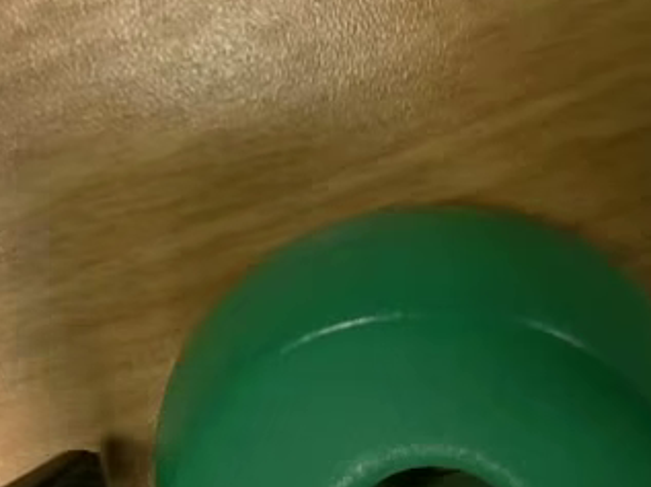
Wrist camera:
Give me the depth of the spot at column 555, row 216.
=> The depth of the spot at column 555, row 216 is 83 mm.
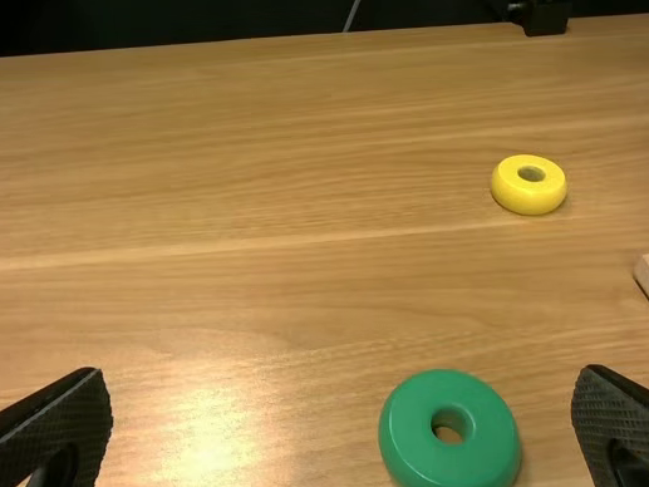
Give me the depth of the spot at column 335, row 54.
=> The depth of the spot at column 335, row 54 is 526 mm.
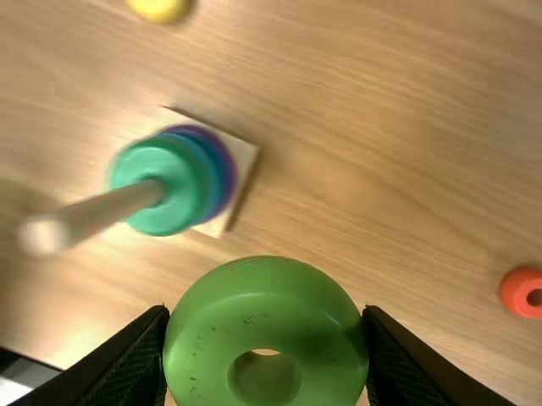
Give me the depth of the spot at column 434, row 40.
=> The depth of the spot at column 434, row 40 is 253 mm.
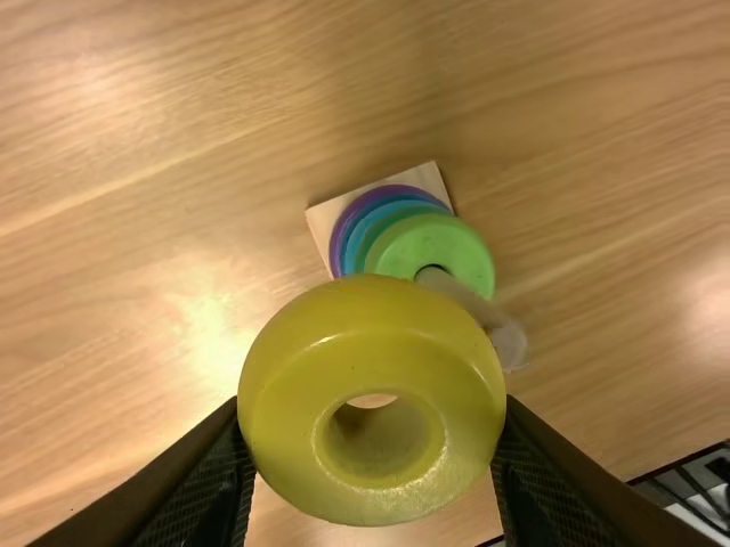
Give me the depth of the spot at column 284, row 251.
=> The depth of the spot at column 284, row 251 is 284 mm.
